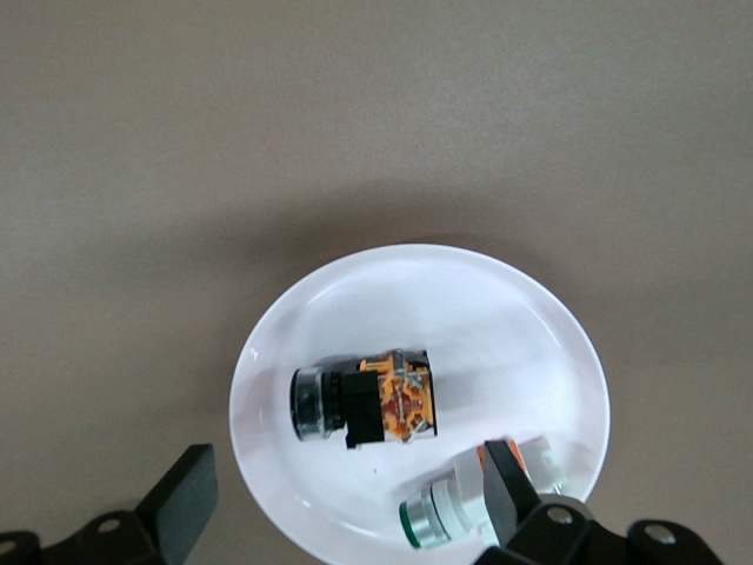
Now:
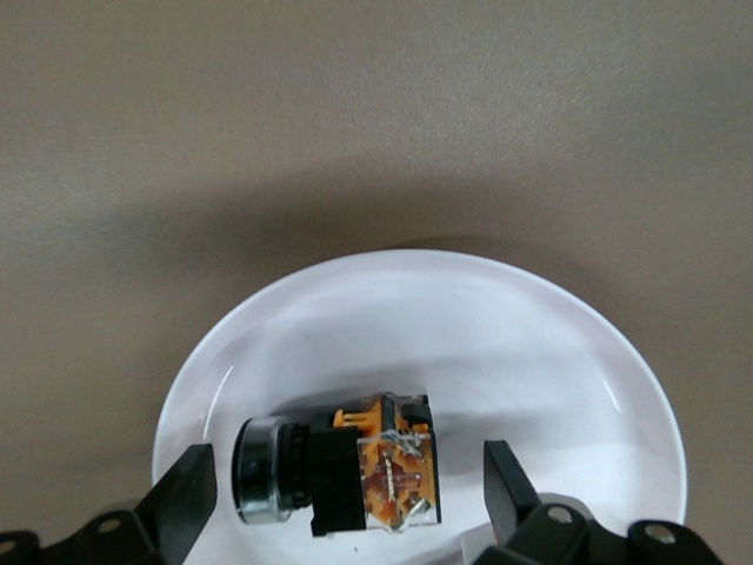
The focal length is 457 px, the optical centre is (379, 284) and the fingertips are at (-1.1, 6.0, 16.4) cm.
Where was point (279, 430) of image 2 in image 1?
[321, 375]
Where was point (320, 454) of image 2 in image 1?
[352, 388]
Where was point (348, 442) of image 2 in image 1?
[371, 380]
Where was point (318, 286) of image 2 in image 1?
[345, 273]
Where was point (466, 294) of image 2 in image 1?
[454, 276]
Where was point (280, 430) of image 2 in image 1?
[322, 375]
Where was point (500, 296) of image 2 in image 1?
[477, 276]
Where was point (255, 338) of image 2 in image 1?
[300, 312]
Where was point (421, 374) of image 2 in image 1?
[422, 334]
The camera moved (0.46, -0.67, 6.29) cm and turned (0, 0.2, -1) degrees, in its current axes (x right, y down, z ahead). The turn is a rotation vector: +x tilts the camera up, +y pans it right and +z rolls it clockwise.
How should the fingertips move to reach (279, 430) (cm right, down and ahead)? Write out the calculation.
Match in image 1: (321, 375)
Lens distortion: small
Without the rotation = (321, 375) rotated by (0, -0.2, 1) degrees = (318, 374)
Parallax in y = 374 - 430 = -56 px
Pixels from centre = 374 - 284 = 90 px
Depth = (focal length * move down - pixels from centre * move ahead) / parallax = (457 * (-0.67) - 90 * 6.29) / (-56) = (-306.19 - 566.1) / (-56) = -872.29 / (-56) = 15.6 cm
Right of the camera = (x - centre x) * depth / focal length = (279 - 379) * 15.6 / 457 = -3.4 cm
Down from the camera = (y - centre y) * depth / focal length = (430 - 284) * 15.6 / 457 = 5.0 cm
Offset = (right, down, depth) - fingertips = (-3.4, 5.0, 15.6) - (-1.1, 6.0, 16.4) = (-2.3, -1.0, -0.8) cm
Is that point where the fingertips would close? maybe
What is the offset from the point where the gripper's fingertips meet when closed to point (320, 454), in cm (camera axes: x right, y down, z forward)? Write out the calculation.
Match in image 1: (352, 388)
Lens distortion: small
Without the rotation = (352, 388) rotated by (0, -0.2, 1) degrees = (349, 388)
Parallax in y = 388 - 454 = -66 px
Pixels from centre = 388 - 284 = 104 px
Depth = (focal length * move down - pixels from centre * move ahead) / parallax = (457 * (-0.67) - 104 * 6.29) / (-66) = (-306.19 - 654.16) / (-66) = -960.35 / (-66) = 14.6 cm
Right of the camera = (x - centre x) * depth / focal length = (320 - 379) * 14.6 / 457 = -1.9 cm
Down from the camera = (y - centre y) * depth / focal length = (454 - 284) * 14.6 / 457 = 5.4 cm
Offset = (right, down, depth) - fingertips = (-1.9, 5.4, 14.6) - (-1.1, 6.0, 16.4) = (-0.8, -0.6, -1.8) cm
Is that point where the fingertips would close? yes
